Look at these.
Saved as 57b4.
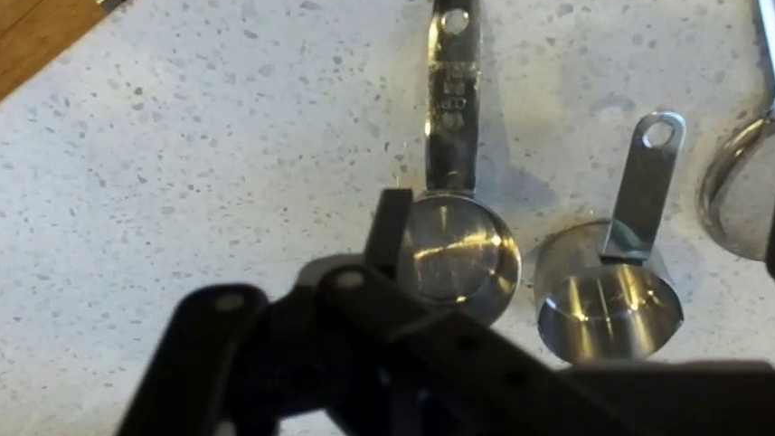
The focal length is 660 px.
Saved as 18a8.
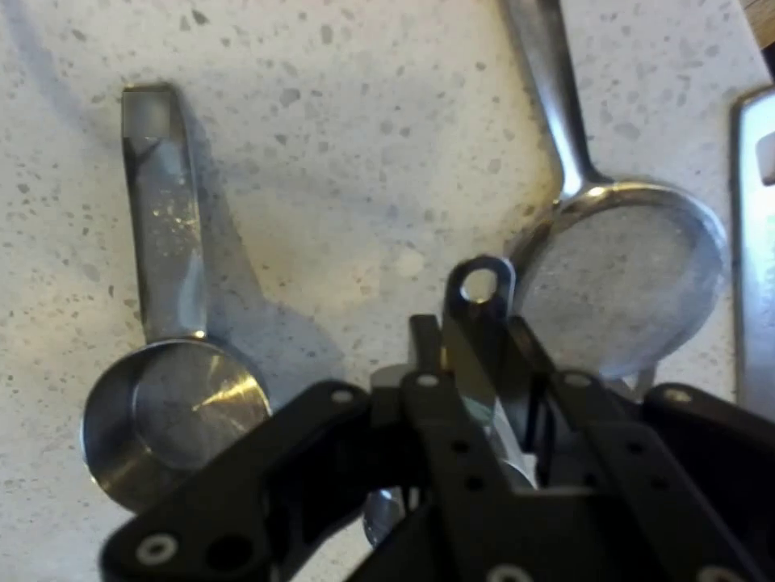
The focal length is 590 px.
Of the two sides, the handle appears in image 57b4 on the right.
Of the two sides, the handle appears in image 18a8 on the left.
